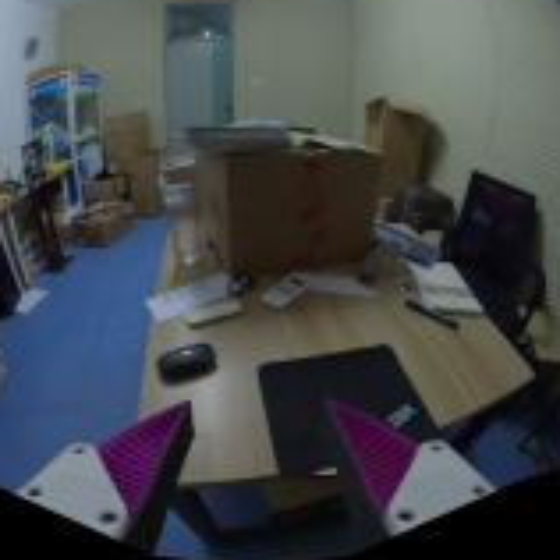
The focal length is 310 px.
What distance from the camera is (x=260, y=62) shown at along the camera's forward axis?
119.50 inches

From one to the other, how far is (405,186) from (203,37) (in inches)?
114.54

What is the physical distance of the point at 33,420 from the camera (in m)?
0.988

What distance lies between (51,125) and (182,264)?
3.011m

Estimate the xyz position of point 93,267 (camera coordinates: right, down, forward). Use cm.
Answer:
(-151.0, -11.0, 220.7)

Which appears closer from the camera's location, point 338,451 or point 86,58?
point 338,451

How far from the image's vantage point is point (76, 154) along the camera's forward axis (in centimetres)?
255.5

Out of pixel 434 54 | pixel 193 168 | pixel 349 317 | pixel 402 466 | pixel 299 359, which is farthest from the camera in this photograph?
pixel 434 54

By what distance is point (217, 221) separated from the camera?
30.26 inches

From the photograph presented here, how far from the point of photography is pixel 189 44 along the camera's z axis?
9.019ft

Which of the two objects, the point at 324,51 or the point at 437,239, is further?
the point at 324,51

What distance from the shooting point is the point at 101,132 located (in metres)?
2.964

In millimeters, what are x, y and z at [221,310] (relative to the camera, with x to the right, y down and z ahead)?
(-120, 62, 629)

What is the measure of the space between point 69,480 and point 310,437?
0.380 meters

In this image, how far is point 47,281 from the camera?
1993mm

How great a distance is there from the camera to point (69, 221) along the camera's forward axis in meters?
2.424

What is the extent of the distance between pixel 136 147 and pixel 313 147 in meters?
2.990

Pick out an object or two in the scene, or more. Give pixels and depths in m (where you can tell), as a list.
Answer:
- dark mouse (186,359): 0.487 m
- wooden table (210,405): 0.441 m
- black mouse mat (320,409)
- large cardboard box (295,203): 0.702 m
